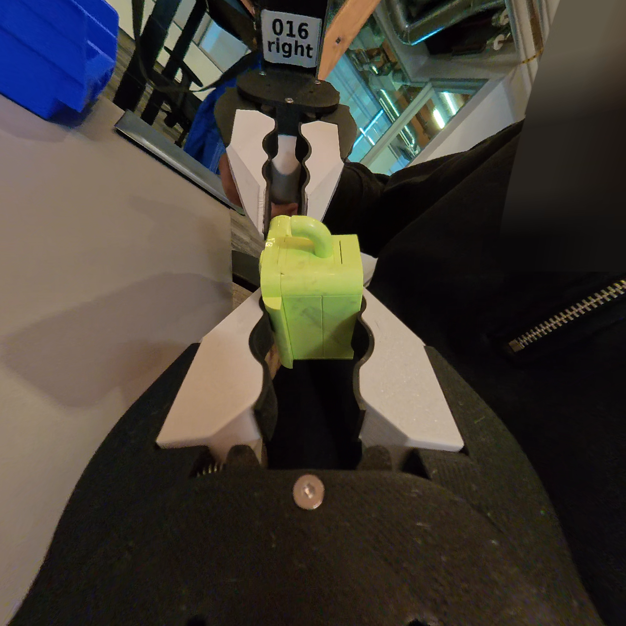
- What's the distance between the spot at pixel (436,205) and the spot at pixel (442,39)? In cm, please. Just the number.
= 436.6
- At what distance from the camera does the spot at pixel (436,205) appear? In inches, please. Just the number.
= 10.9
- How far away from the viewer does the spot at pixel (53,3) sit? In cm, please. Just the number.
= 20.4
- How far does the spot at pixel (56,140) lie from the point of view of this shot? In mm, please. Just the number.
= 245
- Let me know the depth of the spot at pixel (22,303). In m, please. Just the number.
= 0.135
